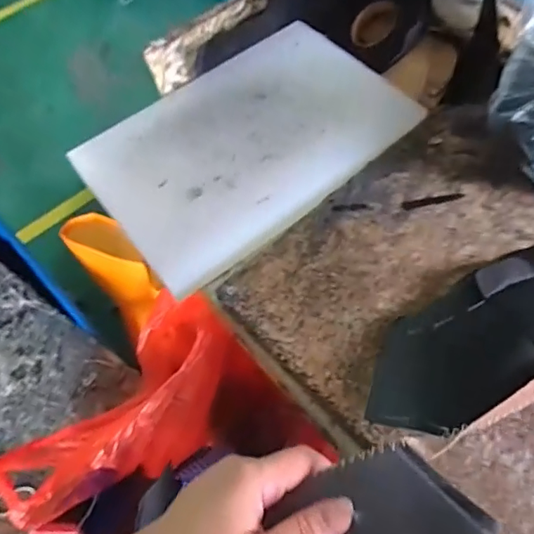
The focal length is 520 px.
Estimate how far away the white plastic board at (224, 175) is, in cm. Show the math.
Opposite edges: (132, 243), (383, 77)
True span ≈ 29.1 cm
Apparent span = √((383 - 132)² + (243 - 77)²) = 301 px
Depth = focal length × true span / apparent span = 520 × 29.1 / 301 = 50.3 cm
